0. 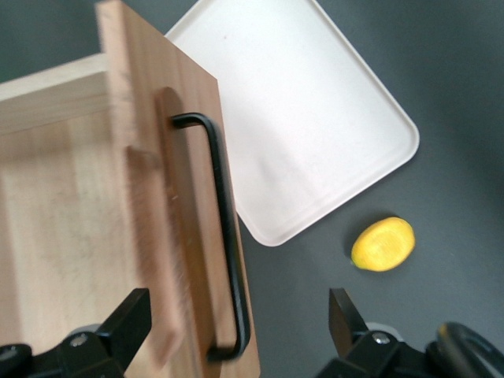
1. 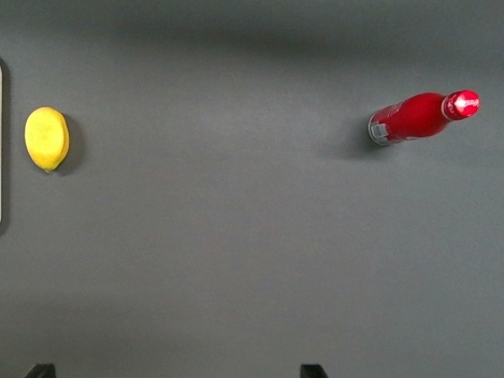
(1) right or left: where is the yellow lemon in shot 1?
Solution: left
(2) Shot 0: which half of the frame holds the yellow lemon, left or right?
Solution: right
